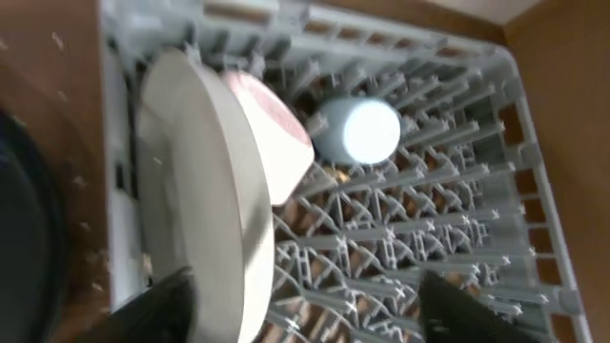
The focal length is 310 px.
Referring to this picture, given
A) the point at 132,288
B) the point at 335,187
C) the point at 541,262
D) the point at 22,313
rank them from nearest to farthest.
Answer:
1. the point at 132,288
2. the point at 22,313
3. the point at 335,187
4. the point at 541,262

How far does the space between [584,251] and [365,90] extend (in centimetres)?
46.3

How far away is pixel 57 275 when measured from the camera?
24.0 centimetres

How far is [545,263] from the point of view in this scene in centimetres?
39.9

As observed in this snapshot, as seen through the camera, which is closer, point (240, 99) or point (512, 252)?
point (240, 99)

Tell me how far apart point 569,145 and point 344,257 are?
48.3 centimetres

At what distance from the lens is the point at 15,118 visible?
0.254 metres

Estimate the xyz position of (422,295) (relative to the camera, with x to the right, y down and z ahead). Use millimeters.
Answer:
(35, 37, 90)

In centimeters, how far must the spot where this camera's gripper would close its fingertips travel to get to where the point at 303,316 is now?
24.5

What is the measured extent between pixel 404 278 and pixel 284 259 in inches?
5.73

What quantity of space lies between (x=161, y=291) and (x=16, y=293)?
245 millimetres

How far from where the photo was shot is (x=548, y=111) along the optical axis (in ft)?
1.851

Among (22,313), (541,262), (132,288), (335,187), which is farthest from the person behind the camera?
(541,262)

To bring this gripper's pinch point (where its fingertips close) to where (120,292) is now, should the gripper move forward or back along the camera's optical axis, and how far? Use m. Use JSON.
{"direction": "forward", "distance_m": 0.084}

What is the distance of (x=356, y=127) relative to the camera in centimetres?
27.3

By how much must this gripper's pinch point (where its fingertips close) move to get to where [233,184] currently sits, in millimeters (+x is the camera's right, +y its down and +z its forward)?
(-24, -30, 12)

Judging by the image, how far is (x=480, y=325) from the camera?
0.062 metres

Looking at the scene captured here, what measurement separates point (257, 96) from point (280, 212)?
13.1cm

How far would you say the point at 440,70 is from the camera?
1.453 feet

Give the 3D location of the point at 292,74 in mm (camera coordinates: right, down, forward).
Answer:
(-12, -115, 371)

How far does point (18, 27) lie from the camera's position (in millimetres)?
270

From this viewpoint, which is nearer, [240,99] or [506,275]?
[240,99]

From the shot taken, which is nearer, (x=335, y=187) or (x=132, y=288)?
(x=132, y=288)

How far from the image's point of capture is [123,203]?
0.191m

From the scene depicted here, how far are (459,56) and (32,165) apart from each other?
488 millimetres

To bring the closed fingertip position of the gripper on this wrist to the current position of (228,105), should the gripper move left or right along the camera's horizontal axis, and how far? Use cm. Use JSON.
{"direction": "left", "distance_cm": 3.1}

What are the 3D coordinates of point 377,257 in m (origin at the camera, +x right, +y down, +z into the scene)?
(0.090, 0.103, 0.368)
